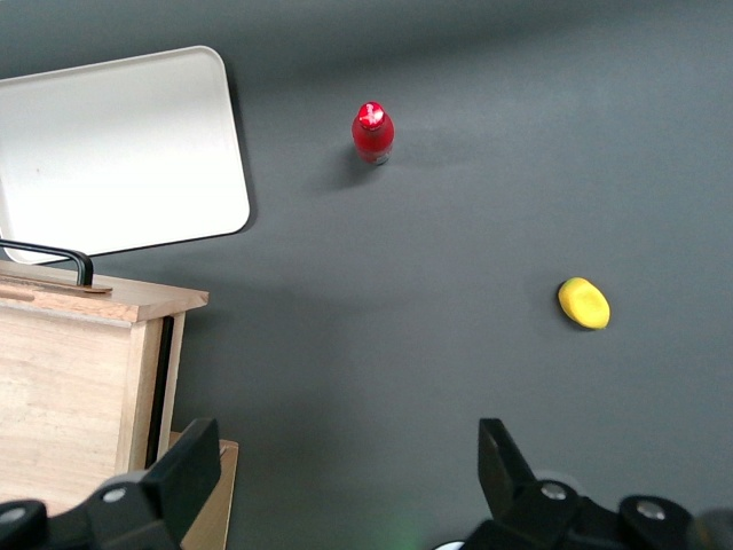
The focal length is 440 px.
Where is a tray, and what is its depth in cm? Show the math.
Pixel: (120, 157)
Edge pixels: (99, 64), (129, 248)
Span in the image = √((129 - 99)² + (248 - 64)²) = 186 px
Real span ≈ 26.9 cm
Distance from the camera = focal length × real span / span in the image = 440 × 26.9 / 186 = 63.6 cm
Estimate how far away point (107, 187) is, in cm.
65.1
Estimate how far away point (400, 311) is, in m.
0.667
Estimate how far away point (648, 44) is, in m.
0.631
